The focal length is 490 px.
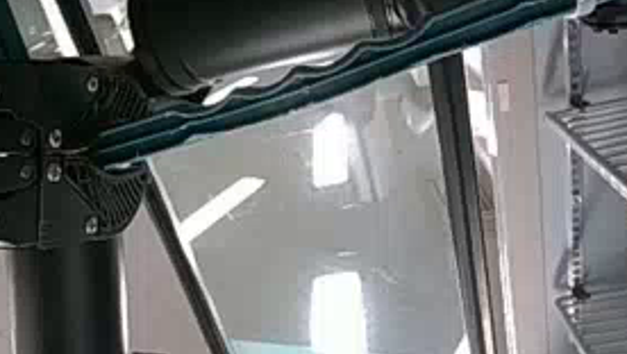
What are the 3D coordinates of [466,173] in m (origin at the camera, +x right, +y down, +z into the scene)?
(0.198, -0.005, 0.641)

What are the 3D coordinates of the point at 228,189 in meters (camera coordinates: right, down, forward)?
(-0.146, 0.021, 0.845)

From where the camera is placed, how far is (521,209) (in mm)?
647

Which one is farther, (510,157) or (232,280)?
(232,280)

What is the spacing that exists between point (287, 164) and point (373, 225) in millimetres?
174

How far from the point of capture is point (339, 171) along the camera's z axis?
2.555 ft

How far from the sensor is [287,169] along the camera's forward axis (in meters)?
0.800

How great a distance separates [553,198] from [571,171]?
0.046m

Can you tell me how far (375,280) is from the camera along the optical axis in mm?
871

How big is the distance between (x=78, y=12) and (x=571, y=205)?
0.773 meters

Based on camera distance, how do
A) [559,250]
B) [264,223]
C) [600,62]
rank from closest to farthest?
[600,62] → [559,250] → [264,223]

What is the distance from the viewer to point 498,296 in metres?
0.738

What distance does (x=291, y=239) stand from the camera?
0.869 meters

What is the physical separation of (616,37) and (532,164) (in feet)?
0.558

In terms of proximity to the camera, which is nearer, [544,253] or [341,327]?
[544,253]

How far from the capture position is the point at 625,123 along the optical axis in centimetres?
53.9

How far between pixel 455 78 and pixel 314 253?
419 millimetres

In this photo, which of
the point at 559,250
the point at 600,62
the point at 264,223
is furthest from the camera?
the point at 264,223

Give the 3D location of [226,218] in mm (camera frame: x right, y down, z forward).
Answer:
(-155, 74, 877)

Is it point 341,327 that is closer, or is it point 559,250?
point 559,250

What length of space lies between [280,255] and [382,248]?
0.185 m

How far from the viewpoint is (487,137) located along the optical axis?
24.24 inches

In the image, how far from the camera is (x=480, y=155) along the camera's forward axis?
0.636 meters
